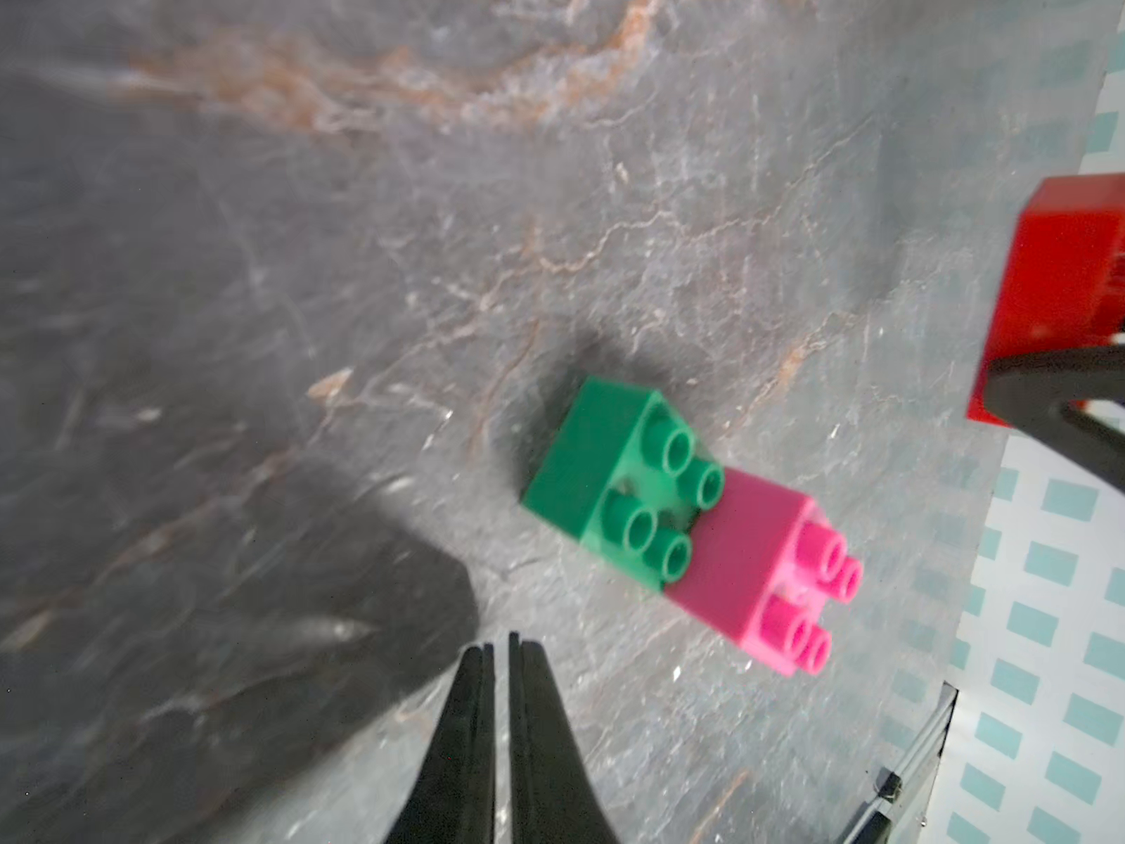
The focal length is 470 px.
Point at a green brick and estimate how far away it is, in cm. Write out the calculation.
Location: (626, 482)
Edges: (593, 551), (672, 409)
Apparent size = √((672 - 593)² + (551 - 409)²) = 162 px
Physical size ≈ 3.0 cm
Depth = focal length × physical size / apparent size = 470 × 3.0 / 162 = 8.7 cm
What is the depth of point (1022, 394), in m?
0.141
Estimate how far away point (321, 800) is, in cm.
8.7
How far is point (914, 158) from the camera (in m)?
0.184
